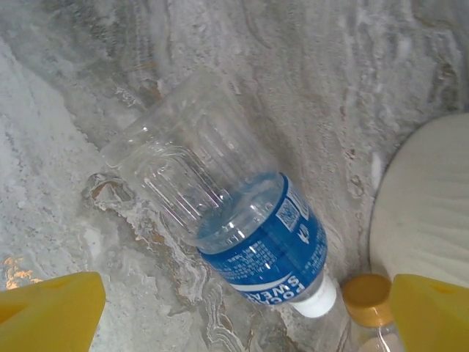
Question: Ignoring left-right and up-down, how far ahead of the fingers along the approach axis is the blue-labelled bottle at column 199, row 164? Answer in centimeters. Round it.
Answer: ~10 centimeters

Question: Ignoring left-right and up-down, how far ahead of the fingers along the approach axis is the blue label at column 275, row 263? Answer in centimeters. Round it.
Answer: ~4 centimeters

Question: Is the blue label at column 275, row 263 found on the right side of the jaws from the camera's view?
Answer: Yes

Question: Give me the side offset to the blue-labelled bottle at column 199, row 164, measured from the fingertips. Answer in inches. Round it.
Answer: Left by 1 inch

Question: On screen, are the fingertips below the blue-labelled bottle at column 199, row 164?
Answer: Yes

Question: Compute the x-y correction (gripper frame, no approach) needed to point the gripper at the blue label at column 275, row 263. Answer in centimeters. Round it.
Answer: Right by 2 centimeters; down by 3 centimeters

